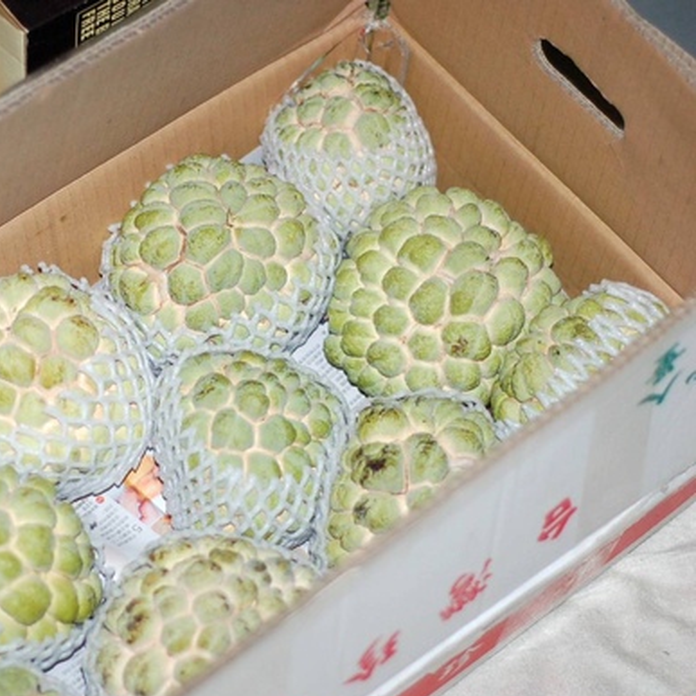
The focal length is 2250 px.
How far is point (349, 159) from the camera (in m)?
1.113
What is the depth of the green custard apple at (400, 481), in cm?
106.2
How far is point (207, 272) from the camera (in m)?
1.055
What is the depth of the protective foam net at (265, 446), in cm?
106.2
